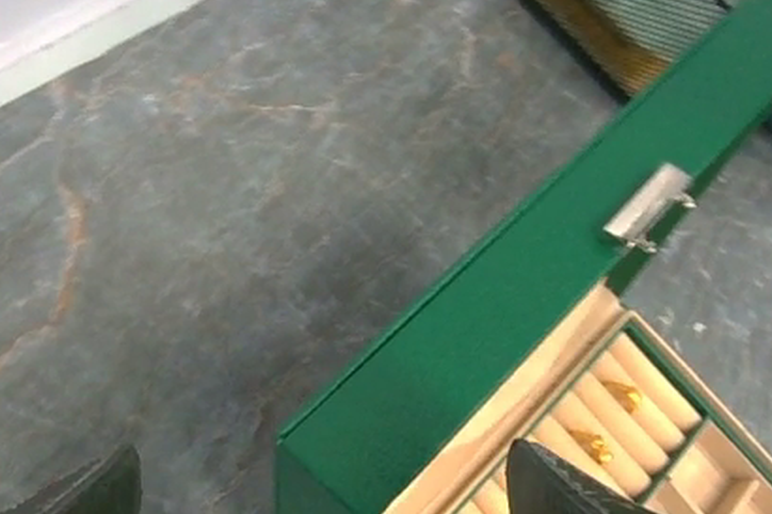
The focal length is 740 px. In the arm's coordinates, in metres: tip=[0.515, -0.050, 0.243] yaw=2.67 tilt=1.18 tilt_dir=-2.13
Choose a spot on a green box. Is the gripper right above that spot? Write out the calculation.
Green box: at (469, 349)
Where the gripper would land: (312, 469)
Error right in the picture ≈ 0.038 m
Error up in the picture ≈ 0.029 m
Picture right, in the arm's axes = (cos(yaw), sin(yaw)) = (cos(2.67), sin(2.67)) = (-0.891, 0.454)
Picture up, in the arm's axes = (-sin(yaw), cos(yaw)) = (-0.454, -0.891)
Move = error right × picture right + error up × picture up = 0.038 × (-0.891, 0.454) + 0.029 × (-0.454, -0.891) = (-0.047, -0.009) m
Target = tip + move = (0.515, -0.050) + (-0.047, -0.009) = (0.468, -0.059) m
Length of the move = √((-0.047)² + (-0.009)²) = 0.048 m
Lined up (within 0.02 m)? 0.048 ≥ 0.02, so no
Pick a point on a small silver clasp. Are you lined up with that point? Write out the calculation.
Small silver clasp: at (650, 209)
Where the gripper would land: (312, 469)
Error right in the picture ≈ 0.089 m
Error up in the picture ≈ 0.069 m
Picture right, in the arm's axes = (cos(yaw), sin(yaw)) = (cos(2.67), sin(2.67)) = (-0.891, 0.454)
Picture up, in the arm's axes = (-sin(yaw), cos(yaw)) = (-0.454, -0.891)
Move = error right × picture right + error up × picture up = 0.089 × (-0.891, 0.454) + 0.069 × (-0.454, -0.891) = (-0.111, -0.021) m
Target = tip + move = (0.515, -0.050) + (-0.111, -0.021) = (0.404, -0.071) m
Length of the move = √((-0.111)² + (-0.021)²) = 0.113 m
Lined up (within 0.02 m)? 0.113 ≥ 0.02, so no
